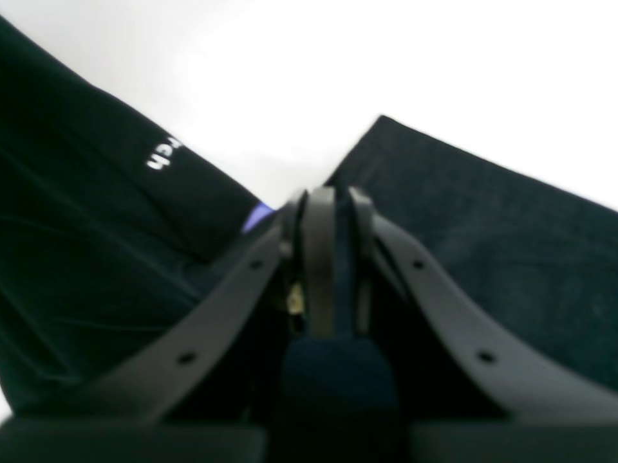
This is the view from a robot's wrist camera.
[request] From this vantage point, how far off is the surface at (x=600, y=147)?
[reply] From the lens, the surface at (x=600, y=147) is about 6.5 inches away.
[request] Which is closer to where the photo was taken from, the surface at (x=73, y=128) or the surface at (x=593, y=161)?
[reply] Weighing the surface at (x=73, y=128) against the surface at (x=593, y=161) for camera distance, the nearer is the surface at (x=593, y=161).
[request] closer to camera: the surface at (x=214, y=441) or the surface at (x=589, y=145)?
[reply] Of the surface at (x=214, y=441) and the surface at (x=589, y=145), the camera is closer to the surface at (x=214, y=441).
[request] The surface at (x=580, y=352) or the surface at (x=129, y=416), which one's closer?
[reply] Looking at the surface at (x=129, y=416) and the surface at (x=580, y=352), the camera sits closer to the surface at (x=129, y=416).
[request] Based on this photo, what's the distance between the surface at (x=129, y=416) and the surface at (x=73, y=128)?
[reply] The distance of the surface at (x=129, y=416) from the surface at (x=73, y=128) is about 8.3 inches.
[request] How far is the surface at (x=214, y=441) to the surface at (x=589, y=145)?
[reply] Measured point to point, the surface at (x=214, y=441) and the surface at (x=589, y=145) are 8.2 inches apart.
